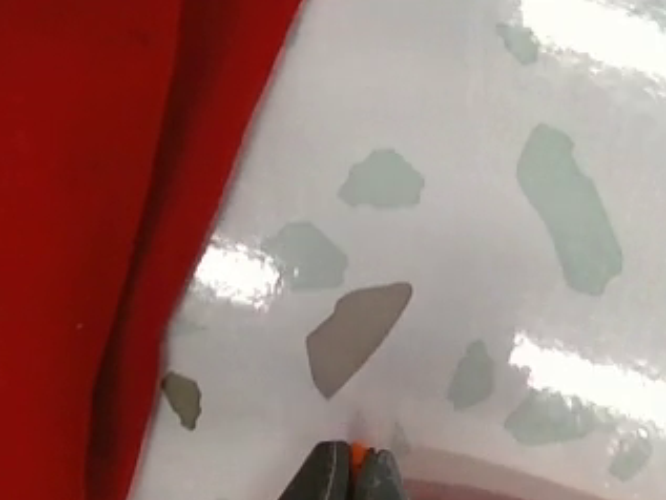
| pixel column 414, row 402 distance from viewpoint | 156 mm |
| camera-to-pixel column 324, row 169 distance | 145 mm |
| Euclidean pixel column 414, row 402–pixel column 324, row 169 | 48 mm |
